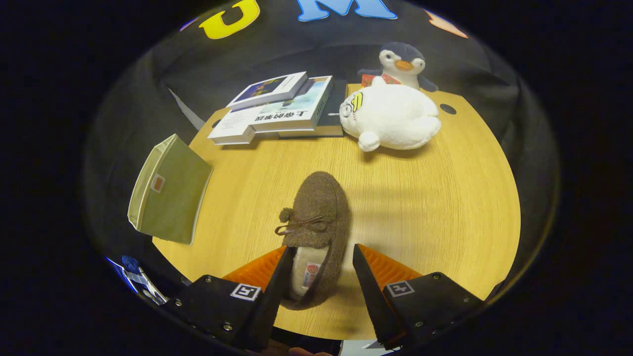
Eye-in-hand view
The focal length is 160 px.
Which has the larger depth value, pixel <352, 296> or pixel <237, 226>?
pixel <237, 226>

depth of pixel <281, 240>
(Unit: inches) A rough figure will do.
10

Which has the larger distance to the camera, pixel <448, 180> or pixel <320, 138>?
pixel <320, 138>

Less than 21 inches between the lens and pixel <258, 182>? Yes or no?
Yes.

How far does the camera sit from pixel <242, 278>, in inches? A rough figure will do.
3

